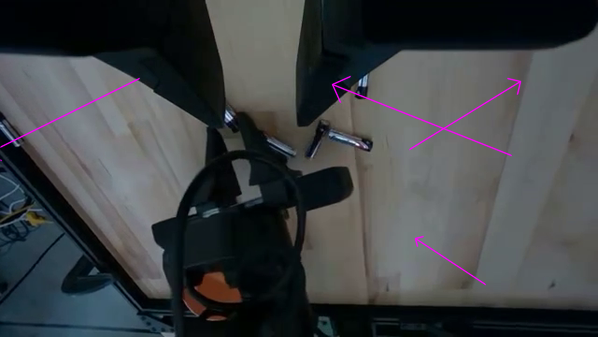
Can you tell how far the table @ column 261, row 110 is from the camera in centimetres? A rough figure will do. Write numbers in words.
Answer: Twenty-nine centimetres
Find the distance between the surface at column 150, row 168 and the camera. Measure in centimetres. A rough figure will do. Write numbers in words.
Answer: Thirty-five centimetres
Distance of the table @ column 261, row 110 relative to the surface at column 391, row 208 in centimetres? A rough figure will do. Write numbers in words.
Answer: Eighteen centimetres
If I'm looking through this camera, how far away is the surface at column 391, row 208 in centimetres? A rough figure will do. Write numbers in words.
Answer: Thirty-four centimetres
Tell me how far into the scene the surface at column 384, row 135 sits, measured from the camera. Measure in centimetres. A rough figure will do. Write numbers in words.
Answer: Twenty-nine centimetres
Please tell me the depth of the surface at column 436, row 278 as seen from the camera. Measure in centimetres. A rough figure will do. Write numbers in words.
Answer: Forty centimetres
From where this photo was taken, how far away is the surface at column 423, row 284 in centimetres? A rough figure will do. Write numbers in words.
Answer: Forty-one centimetres
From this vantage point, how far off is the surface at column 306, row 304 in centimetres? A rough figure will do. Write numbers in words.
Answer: Twenty-six centimetres
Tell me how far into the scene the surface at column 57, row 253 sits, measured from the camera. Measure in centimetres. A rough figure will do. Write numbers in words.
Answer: Two hundred ten centimetres
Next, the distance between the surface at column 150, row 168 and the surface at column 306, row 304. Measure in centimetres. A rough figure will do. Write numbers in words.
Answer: Twenty-three centimetres
